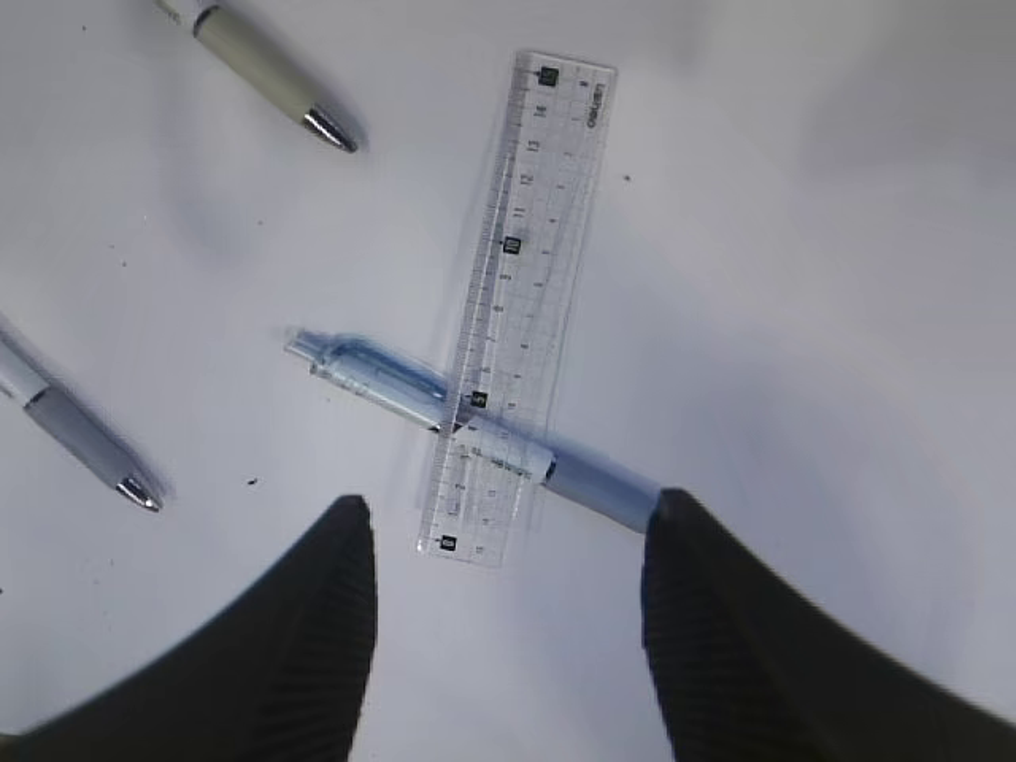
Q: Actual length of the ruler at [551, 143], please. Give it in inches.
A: Roughly 6.7 in.
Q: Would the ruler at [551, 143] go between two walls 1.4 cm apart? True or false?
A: False.
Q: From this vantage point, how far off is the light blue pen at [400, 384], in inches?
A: Roughly 9.9 in.
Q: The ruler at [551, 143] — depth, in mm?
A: Roughly 232 mm.
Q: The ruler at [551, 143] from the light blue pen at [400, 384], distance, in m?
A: Roughly 0.089 m.
